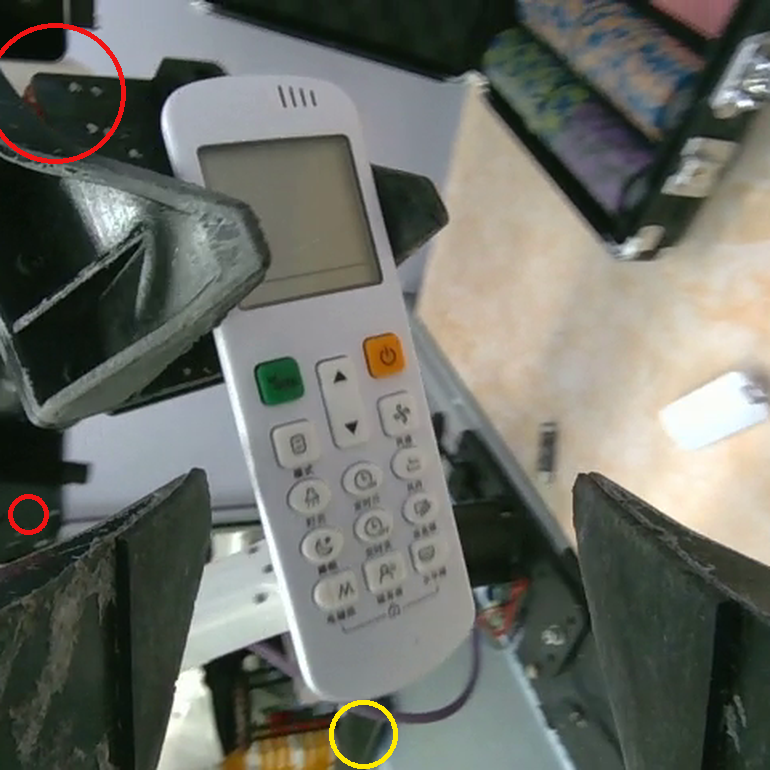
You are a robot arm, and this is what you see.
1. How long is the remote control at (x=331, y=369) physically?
Somewhere around 14.3 cm.
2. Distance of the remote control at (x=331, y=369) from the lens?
I'd estimate 15.6 cm.
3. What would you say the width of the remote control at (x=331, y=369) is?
4.4 cm wide.
